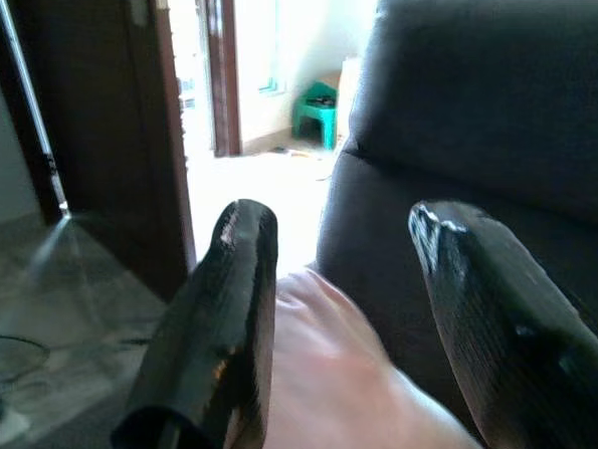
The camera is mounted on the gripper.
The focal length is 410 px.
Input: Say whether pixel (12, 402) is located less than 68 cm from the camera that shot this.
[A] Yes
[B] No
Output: B
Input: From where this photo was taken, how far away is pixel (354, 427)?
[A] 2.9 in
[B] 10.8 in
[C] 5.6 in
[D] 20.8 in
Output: B
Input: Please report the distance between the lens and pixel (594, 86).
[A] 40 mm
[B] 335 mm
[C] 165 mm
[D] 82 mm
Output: B
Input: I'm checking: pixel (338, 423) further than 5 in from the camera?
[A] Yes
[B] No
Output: A
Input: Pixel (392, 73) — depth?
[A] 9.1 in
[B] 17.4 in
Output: B
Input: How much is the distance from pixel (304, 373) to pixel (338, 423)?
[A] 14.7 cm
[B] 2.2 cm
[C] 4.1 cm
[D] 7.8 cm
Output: C
